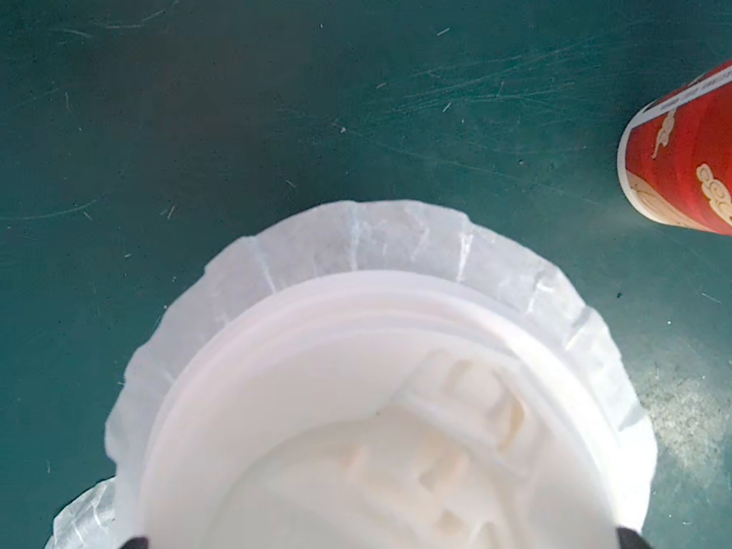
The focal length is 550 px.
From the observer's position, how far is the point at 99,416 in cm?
29.4

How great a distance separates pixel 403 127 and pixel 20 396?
0.233 meters

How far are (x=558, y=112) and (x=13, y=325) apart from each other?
29.3 centimetres

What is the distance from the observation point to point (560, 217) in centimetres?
27.4

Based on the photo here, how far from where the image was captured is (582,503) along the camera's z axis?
0.088 metres

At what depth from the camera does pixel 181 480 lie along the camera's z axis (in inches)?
3.78

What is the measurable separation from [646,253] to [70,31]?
1.003 feet

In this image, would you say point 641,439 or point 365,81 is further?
point 365,81

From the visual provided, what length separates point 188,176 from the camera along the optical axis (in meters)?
0.276

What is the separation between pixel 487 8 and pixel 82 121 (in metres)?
0.207

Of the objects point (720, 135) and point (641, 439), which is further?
point (720, 135)

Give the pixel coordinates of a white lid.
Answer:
[369, 463]

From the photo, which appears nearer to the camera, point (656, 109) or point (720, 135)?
point (720, 135)

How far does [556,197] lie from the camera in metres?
0.273

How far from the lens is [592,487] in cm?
8.9

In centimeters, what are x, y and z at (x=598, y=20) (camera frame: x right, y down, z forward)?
(11.5, -11.7, 26.1)

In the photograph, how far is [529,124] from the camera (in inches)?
10.56

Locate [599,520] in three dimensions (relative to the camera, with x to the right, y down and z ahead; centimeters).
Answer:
(3.6, 3.5, 8.9)
